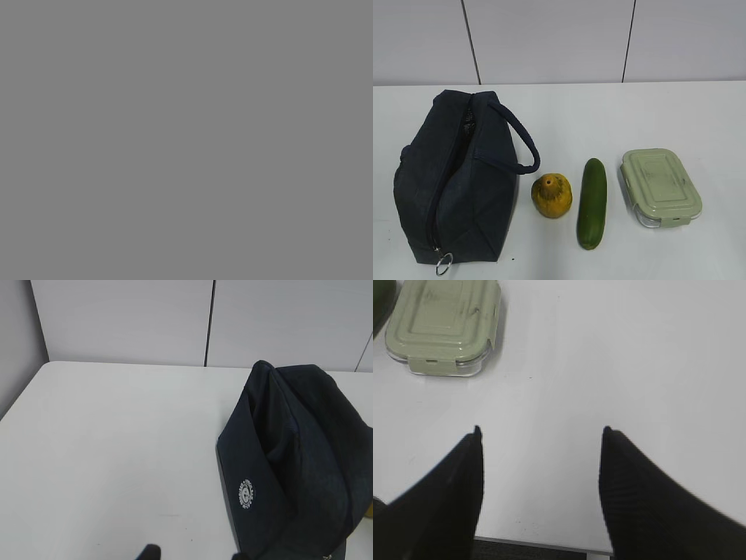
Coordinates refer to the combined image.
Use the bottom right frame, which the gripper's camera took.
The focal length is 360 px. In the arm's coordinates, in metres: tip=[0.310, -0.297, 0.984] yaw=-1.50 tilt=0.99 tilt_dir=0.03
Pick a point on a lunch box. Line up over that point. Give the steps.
Lunch box: pixel (444, 315)
Going straight down, the gripper lands at: (521, 548)
Offset right in the image ≈ -0.085 m
Offset up in the image ≈ 0.210 m
Image right, in the arm's axes = (cos(yaw), sin(yaw)) = (cos(-1.50), sin(-1.50)) = (0.071, -0.997)
Image up, in the arm's axes = (-sin(yaw), cos(yaw)) = (0.997, 0.071)
Move = offset right · image right + offset up · image up = -0.085 · (0.071, -0.997) + 0.210 · (0.997, 0.071) = (0.203, 0.100) m
Goal = tip + move = (0.310, -0.297) + (0.203, 0.100) = (0.513, -0.197) m
Distance to move = √(0.203² + 0.100²) = 0.226 m
Lined up before moving (within 0.02 m)? 0.226 ≥ 0.02, so no
